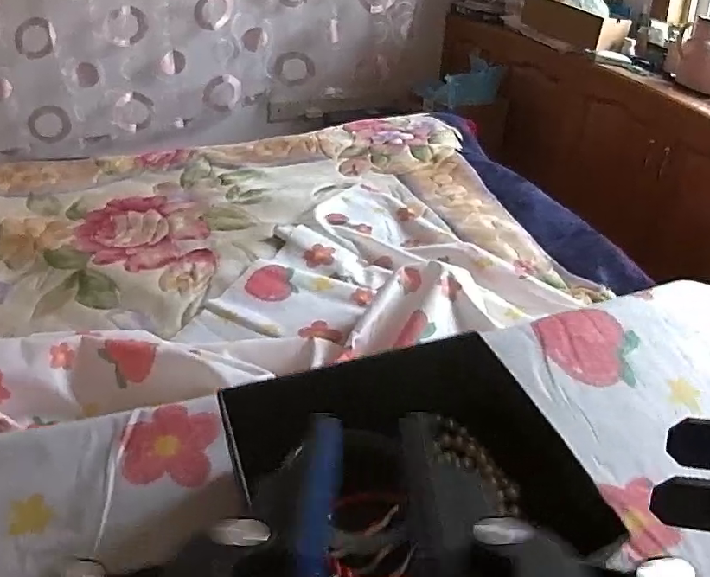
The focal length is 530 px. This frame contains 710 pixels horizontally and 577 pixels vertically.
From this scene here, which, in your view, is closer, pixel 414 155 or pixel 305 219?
pixel 305 219

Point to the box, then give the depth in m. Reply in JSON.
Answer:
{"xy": [372, 380], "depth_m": 0.243}

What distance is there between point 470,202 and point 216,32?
1223mm

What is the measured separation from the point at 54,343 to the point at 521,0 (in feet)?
6.198

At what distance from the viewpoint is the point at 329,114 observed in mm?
2048

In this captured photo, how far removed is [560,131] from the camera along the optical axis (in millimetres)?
1625

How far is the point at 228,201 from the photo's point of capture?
1024 mm

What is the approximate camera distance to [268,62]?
6.061 ft

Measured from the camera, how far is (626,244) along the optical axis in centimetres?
148.0

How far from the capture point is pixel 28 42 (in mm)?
1413

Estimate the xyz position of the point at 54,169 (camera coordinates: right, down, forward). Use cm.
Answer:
(-69.7, -27.5, 107.1)

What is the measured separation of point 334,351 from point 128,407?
0.849ft

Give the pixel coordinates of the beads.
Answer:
[480,462]

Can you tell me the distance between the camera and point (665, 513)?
4.71 inches

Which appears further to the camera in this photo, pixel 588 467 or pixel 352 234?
pixel 352 234

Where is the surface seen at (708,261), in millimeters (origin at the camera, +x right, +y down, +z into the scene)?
(960, -77, 1218)

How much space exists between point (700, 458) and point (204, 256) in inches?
32.31

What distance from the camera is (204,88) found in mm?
1809

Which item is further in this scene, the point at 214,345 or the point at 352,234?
the point at 352,234

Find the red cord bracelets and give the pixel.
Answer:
(367, 544)
